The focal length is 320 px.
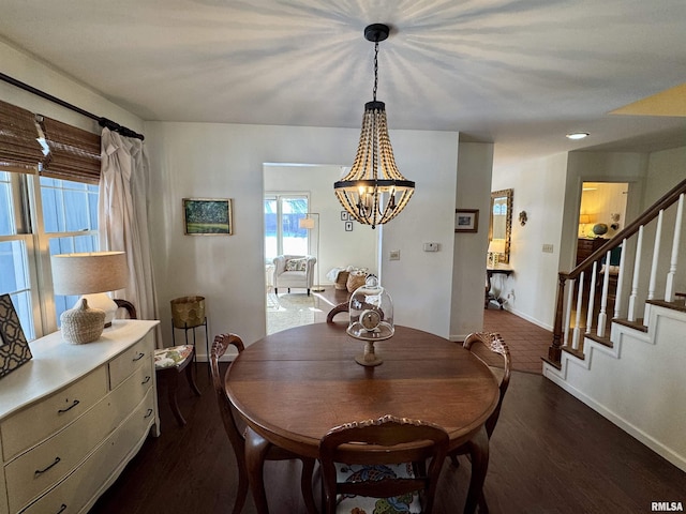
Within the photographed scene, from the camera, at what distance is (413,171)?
3.38 meters

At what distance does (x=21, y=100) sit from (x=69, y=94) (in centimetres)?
41

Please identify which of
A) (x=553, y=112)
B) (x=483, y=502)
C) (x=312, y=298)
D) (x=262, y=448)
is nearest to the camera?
(x=262, y=448)

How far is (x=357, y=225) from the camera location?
7.72 m

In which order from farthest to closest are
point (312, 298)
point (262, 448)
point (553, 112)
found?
point (312, 298)
point (553, 112)
point (262, 448)

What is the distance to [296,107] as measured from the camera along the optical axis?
8.71ft

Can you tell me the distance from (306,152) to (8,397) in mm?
2738

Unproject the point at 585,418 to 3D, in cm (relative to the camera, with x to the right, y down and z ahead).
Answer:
(186, 124, 246)

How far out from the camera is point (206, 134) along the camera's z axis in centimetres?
313

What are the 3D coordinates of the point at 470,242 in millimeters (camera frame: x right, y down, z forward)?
(1552, -177, 3926)

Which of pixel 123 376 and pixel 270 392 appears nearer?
pixel 270 392

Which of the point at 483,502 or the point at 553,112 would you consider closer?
the point at 483,502

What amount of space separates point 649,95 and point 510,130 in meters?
1.04

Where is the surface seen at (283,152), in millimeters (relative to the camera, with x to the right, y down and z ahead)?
(-599, -1053, 3236)

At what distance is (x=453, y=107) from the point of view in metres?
2.62

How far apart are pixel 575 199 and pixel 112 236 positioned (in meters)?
5.15

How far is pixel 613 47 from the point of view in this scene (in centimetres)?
169

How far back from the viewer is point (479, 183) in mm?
3846

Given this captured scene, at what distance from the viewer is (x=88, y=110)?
2.32m

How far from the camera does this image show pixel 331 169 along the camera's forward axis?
7465 millimetres

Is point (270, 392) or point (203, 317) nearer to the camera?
point (270, 392)

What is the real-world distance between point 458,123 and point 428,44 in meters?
1.53

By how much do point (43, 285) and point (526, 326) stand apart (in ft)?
17.2
